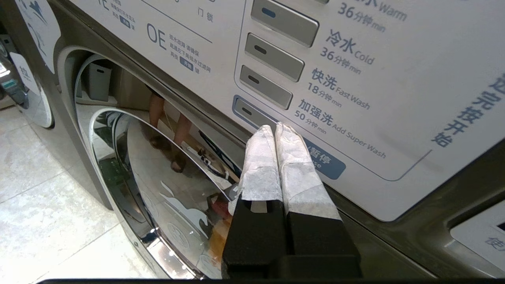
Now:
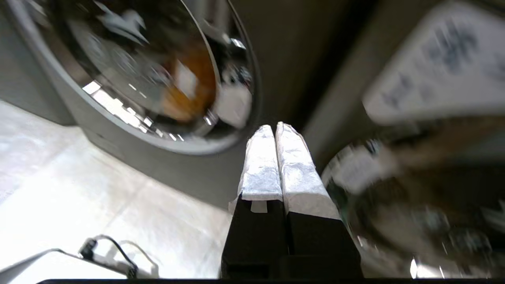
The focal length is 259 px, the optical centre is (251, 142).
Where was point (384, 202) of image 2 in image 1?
out of view
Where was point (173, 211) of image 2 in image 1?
out of view
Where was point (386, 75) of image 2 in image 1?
out of view
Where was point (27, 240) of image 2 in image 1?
out of view
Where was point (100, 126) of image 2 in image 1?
hidden
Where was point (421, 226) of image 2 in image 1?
out of view
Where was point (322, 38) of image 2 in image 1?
out of view
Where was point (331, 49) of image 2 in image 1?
out of view
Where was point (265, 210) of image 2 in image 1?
on the gripper
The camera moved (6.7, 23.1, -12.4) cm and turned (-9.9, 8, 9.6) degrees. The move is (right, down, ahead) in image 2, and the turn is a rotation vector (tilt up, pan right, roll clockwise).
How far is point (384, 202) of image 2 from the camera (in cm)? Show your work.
Match in image 1: out of view, so can't triangulate
Depth: about 46.8 cm
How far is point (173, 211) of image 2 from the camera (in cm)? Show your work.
Match in image 1: out of view, so can't triangulate
Depth: about 104.1 cm
